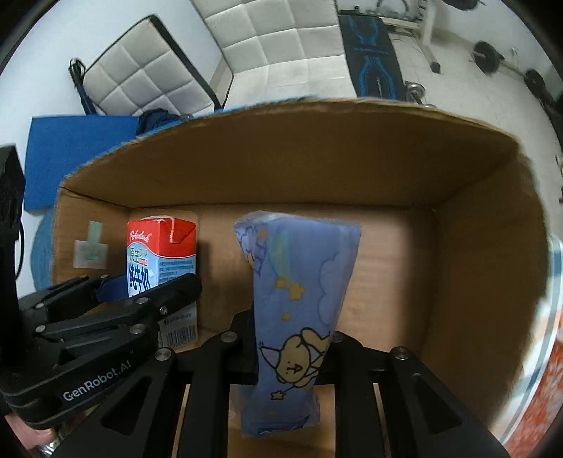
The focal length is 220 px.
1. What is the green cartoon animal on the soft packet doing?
The cartoon animal is yellow, not green.
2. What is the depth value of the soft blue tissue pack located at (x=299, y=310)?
55 mm.
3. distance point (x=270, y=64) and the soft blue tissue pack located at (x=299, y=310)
853 mm.
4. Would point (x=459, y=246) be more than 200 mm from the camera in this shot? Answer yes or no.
No.
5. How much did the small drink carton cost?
The photo can't tell its price.
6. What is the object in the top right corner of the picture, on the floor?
It looks like a barbell with dark weight plates.
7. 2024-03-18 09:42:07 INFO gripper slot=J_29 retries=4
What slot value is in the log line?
J_29
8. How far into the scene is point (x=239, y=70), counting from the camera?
628 mm.
